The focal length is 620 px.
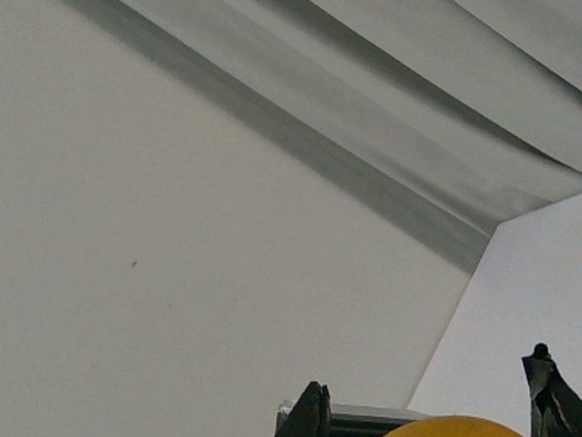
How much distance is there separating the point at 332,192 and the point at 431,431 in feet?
2.698

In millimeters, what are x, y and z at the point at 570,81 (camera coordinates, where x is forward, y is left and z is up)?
(547, -257, 127)

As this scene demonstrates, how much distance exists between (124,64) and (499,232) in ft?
1.919

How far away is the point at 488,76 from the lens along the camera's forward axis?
59.5cm

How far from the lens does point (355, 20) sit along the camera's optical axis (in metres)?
0.619

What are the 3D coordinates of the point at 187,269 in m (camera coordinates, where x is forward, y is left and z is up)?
(0.834, 0.135, -0.069)

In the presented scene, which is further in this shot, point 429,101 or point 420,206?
point 420,206

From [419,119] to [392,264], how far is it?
0.811 feet

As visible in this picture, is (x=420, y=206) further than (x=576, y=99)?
Yes

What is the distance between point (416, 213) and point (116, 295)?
0.436 meters

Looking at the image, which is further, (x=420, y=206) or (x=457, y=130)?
(x=420, y=206)

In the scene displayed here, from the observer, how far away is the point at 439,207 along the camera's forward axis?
923 mm

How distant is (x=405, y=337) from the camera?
0.882m

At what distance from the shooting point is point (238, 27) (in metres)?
0.753

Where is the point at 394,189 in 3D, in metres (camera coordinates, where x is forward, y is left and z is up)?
(0.912, -0.155, 0.043)

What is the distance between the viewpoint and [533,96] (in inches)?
23.37

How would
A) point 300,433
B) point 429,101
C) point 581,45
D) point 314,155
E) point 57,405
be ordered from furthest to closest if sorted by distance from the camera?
point 314,155, point 57,405, point 429,101, point 581,45, point 300,433

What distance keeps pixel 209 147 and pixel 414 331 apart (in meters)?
0.393

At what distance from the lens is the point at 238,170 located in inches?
34.22

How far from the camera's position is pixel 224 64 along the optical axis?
33.97 inches

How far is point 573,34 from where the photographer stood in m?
0.494

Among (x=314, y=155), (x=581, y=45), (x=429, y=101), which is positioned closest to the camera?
(x=581, y=45)

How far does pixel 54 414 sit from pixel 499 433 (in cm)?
79.0
